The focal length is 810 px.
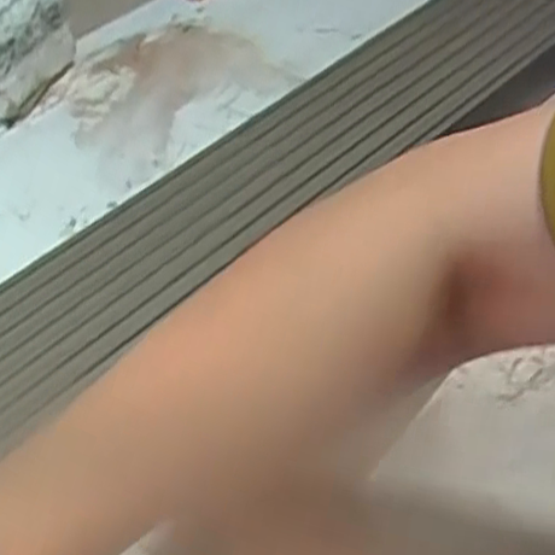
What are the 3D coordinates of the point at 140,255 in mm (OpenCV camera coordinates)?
(-89, -14, 522)

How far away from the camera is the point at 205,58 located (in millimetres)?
865

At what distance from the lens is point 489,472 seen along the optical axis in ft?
1.559

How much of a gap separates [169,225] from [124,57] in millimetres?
385

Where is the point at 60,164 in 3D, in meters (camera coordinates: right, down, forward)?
(-0.193, -0.101, 0.719)

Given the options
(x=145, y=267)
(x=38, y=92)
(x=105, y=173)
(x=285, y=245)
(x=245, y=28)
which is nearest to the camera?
(x=285, y=245)

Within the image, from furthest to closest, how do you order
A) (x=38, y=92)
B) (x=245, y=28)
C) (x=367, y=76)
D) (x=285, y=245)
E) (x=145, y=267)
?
(x=245, y=28) > (x=38, y=92) > (x=367, y=76) > (x=145, y=267) > (x=285, y=245)

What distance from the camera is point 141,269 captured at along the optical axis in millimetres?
516

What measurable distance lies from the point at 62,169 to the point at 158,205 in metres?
0.204

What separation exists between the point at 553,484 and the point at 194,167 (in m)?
0.311

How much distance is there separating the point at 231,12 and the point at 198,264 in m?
0.481

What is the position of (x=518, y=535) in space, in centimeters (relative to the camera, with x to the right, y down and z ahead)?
(12.7, 13.7, 43.5)

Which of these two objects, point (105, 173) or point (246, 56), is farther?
point (246, 56)

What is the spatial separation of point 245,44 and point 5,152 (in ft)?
0.914

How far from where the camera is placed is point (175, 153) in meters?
0.721

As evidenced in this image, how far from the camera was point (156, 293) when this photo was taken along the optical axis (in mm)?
507

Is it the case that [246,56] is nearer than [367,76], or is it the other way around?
[367,76]

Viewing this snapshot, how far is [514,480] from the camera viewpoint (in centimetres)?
47.5

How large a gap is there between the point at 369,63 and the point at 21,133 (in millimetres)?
343

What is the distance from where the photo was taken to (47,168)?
2.338 ft

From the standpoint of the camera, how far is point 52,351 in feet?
1.573

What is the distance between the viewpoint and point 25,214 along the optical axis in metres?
0.676

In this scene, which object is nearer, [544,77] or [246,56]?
[544,77]
